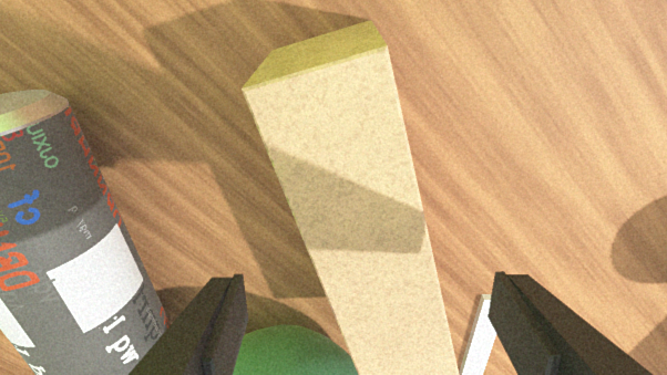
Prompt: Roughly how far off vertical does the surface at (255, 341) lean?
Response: Around 28 degrees.

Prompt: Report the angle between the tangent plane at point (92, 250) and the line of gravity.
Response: Around 23 degrees.

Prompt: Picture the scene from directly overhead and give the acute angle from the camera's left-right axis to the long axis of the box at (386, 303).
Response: Around 74 degrees.

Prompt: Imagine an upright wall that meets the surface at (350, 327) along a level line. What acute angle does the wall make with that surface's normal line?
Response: Around 0 degrees.

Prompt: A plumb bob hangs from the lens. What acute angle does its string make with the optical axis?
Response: Around 30 degrees.

